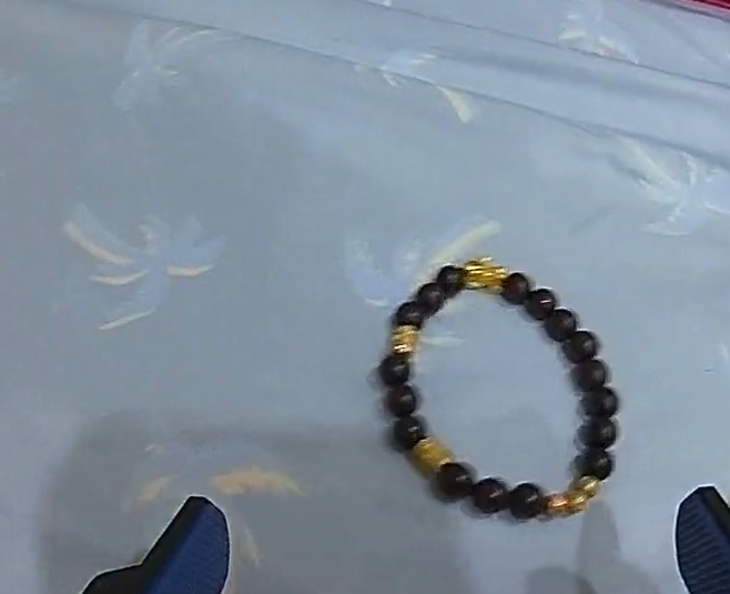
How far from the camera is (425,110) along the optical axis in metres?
0.22

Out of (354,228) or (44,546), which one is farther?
(354,228)

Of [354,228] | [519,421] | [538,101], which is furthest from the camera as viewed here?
[538,101]

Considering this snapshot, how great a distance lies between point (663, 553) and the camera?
13.6 centimetres

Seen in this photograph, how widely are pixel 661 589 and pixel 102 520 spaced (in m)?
0.13

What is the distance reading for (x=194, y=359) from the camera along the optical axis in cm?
16.7

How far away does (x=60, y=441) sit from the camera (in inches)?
6.03

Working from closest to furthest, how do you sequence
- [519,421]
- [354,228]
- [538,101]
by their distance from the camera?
1. [519,421]
2. [354,228]
3. [538,101]

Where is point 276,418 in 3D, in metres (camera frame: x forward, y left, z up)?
(0.157, 0.021, -0.028)

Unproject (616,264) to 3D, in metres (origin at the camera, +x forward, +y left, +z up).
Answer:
(0.184, -0.071, 0.009)

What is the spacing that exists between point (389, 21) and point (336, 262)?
119 millimetres

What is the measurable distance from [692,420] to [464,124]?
11.7 cm

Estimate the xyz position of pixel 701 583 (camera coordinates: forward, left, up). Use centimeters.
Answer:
(9.5, -5.4, -4.7)

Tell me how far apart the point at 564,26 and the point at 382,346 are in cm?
16.8

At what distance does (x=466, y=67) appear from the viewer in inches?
9.23

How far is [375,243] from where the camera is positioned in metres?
0.19

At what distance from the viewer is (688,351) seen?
0.549 feet

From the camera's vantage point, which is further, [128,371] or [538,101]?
[538,101]

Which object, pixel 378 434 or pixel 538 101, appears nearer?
pixel 378 434

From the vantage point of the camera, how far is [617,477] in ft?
0.48

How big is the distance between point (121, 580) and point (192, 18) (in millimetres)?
229

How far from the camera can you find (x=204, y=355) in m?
0.17
